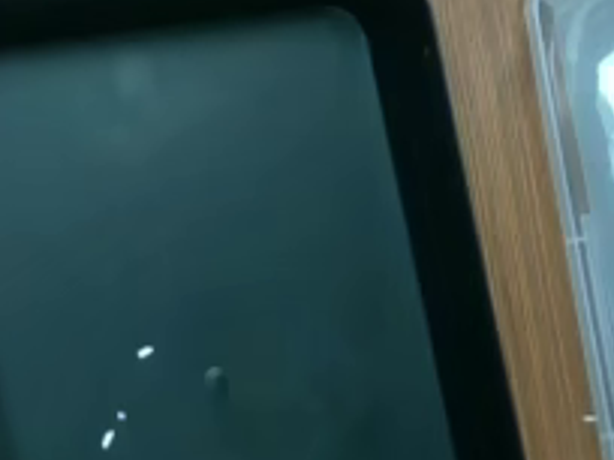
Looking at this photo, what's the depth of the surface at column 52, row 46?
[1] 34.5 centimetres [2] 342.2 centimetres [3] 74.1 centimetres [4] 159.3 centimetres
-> 1
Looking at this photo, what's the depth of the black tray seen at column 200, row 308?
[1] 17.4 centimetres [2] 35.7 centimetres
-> 2
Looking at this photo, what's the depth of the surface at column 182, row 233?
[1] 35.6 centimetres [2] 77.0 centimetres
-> 1
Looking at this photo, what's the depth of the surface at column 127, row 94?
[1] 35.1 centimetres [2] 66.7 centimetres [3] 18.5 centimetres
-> 1
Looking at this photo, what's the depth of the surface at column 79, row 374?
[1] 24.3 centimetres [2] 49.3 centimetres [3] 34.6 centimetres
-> 3
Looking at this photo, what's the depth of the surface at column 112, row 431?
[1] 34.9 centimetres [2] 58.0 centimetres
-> 1
